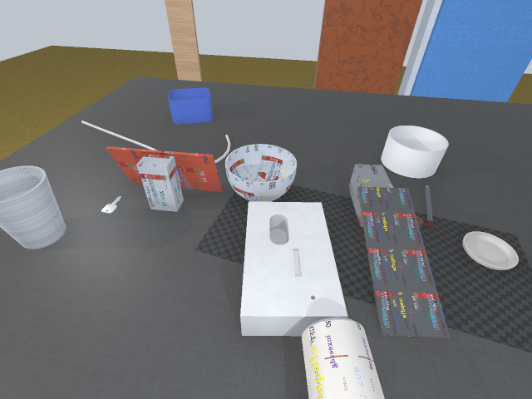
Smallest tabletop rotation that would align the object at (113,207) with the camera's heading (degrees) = 10 deg
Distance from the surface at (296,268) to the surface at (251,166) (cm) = 26.6 cm
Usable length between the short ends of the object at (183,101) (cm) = 10.2 cm
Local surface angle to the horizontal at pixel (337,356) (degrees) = 14 deg
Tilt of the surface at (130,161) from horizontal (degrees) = 71 deg
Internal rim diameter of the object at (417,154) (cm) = 10.9 cm
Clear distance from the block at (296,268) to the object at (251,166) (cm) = 2.3 cm
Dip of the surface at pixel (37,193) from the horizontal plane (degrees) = 83 deg
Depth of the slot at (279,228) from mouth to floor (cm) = 3.1 cm
